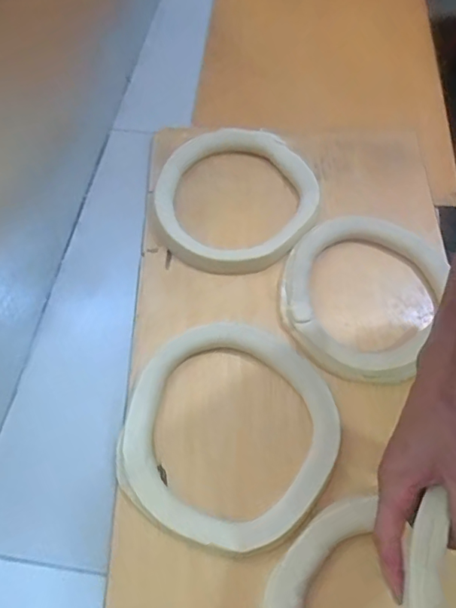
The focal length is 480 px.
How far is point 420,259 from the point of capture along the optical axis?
655mm

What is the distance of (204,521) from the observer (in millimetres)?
486

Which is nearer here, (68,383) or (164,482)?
(164,482)

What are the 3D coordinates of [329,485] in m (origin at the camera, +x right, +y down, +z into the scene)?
(0.105, 0.189, 0.504)

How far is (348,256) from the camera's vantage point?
654 mm

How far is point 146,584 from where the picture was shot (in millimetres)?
466

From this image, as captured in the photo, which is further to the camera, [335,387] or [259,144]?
[259,144]

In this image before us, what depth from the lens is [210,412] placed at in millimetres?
556

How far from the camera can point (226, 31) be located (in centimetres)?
89.9

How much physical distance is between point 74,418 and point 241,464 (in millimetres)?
212

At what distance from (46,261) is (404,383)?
0.47 meters

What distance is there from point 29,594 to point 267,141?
653mm

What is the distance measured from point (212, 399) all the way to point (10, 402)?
23.6 centimetres

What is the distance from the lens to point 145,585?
0.47 meters

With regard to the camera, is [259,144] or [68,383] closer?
[68,383]

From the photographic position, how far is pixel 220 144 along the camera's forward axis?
0.74m

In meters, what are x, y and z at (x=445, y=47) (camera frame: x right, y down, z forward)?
(0.542, -0.639, 1.205)

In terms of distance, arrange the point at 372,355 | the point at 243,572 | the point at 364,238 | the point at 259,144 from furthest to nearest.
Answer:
the point at 259,144 > the point at 364,238 > the point at 372,355 > the point at 243,572

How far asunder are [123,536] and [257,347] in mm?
253

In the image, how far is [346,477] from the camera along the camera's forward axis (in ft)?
1.67

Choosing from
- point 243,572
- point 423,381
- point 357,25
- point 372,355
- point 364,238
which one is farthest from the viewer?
point 357,25

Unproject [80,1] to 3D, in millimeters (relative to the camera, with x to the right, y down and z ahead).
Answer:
(-201, -412, 660)

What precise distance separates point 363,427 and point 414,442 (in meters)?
0.19
